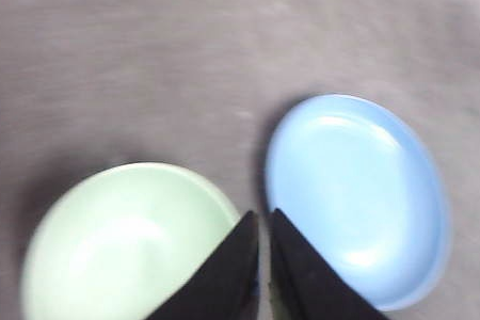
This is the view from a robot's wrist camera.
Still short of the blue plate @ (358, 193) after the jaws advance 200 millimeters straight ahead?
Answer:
yes
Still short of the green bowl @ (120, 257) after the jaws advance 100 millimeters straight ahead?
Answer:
yes
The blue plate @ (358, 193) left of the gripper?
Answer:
no
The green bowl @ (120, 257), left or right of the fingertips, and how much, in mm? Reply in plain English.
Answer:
To be in line with the green bowl @ (120, 257), the fingertips should slide 105 millimeters left.
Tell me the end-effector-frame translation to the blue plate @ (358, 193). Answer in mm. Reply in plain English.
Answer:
Measured from the fingertips in the gripper frame, the blue plate @ (358, 193) lies 89 millimeters right, 170 millimeters down and 304 millimeters forward.
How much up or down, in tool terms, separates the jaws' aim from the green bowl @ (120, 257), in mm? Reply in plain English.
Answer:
In gripper coordinates, the vertical delta from the gripper's pointing axis to the green bowl @ (120, 257) is 151 millimeters down.
